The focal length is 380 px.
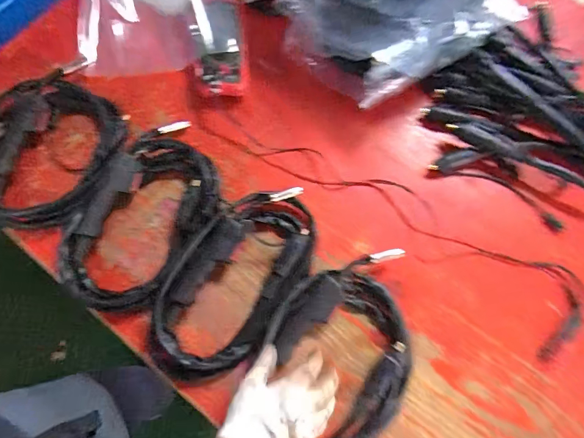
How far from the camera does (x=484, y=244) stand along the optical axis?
0.674 m

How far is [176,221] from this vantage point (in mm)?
682

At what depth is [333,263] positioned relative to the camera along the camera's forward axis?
643 millimetres

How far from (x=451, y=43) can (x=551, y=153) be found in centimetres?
28.5

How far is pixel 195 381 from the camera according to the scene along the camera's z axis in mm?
605

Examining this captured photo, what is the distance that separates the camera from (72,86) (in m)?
0.718

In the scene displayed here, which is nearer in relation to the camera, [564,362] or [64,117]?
[564,362]

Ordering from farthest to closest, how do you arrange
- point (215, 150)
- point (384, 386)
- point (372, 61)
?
point (215, 150) → point (372, 61) → point (384, 386)

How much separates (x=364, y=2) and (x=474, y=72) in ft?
0.851

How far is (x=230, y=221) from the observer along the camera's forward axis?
0.638m

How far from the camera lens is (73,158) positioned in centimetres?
71.0

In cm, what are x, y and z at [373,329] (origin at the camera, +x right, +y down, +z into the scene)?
(13.6, 18.5, 63.5)

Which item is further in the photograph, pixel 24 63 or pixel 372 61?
pixel 24 63

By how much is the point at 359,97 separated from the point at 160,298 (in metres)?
0.480

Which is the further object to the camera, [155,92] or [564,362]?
[155,92]

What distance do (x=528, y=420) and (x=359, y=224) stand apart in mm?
410

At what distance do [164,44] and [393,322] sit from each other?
2.318 feet

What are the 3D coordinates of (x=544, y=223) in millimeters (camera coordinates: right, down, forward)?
(459, 8, 681)

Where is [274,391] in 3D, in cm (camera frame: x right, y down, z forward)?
(-2.2, 22.2, 49.2)

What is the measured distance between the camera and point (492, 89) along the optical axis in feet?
2.401

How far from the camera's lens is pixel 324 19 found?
69.5 cm

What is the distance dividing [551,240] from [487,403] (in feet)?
1.005

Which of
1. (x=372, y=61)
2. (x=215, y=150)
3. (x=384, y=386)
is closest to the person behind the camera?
(x=384, y=386)
